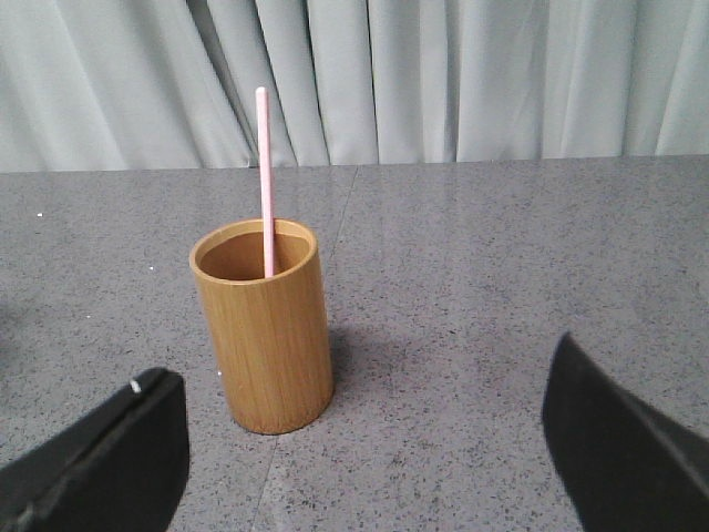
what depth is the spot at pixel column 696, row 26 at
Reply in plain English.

That's 62.9 cm.

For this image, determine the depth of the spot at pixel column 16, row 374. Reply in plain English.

Looks like 46.3 cm.

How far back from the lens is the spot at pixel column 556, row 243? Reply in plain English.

The spot at pixel column 556, row 243 sits about 56.3 cm away.

